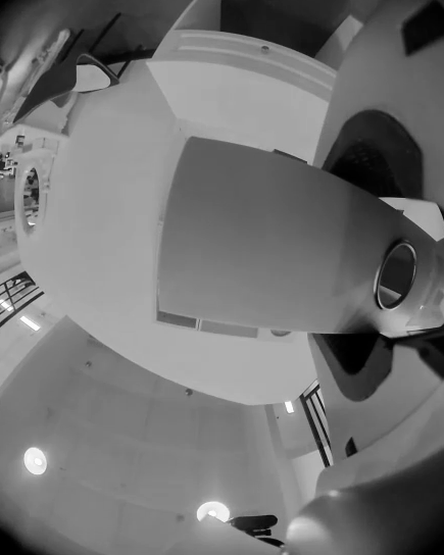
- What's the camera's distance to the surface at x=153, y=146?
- approximately 612 mm
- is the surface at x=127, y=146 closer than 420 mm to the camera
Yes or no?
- no
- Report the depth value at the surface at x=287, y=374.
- approximately 1602 mm
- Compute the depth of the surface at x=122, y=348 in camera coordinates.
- approximately 1455 mm
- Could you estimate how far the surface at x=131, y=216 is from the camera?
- approximately 807 mm
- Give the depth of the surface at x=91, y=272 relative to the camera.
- approximately 1017 mm
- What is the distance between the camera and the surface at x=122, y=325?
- approximately 1259 mm
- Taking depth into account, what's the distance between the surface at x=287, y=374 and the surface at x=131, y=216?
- approximately 2158 mm
